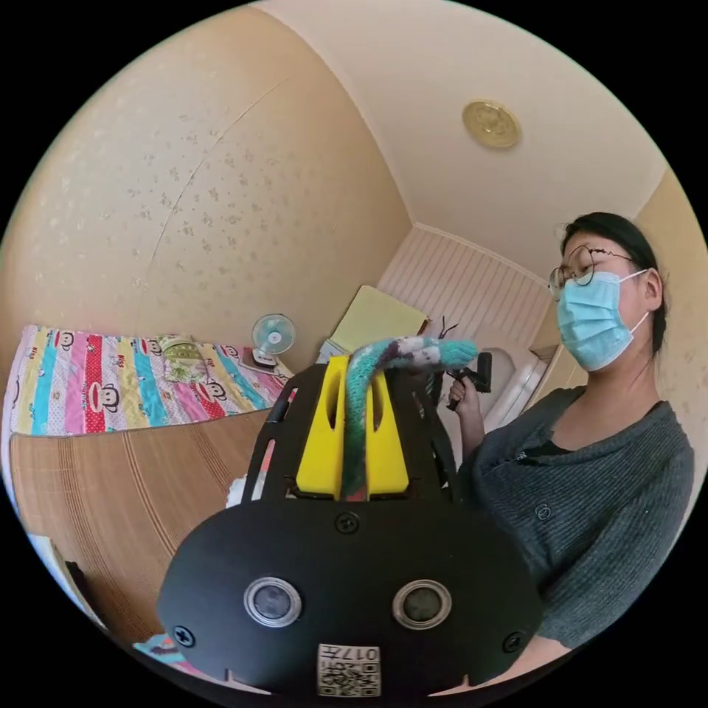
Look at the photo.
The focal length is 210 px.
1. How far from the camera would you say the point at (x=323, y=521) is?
Roughly 0.046 m from the viewpoint.
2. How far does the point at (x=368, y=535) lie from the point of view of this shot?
Roughly 0.044 m from the viewpoint.
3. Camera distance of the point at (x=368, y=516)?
I'd estimate 0.048 m.
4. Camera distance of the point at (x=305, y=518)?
I'd estimate 0.047 m.
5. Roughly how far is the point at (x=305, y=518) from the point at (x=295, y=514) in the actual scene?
Looks like 0.003 m.
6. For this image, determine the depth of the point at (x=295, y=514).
Roughly 0.048 m from the viewpoint.
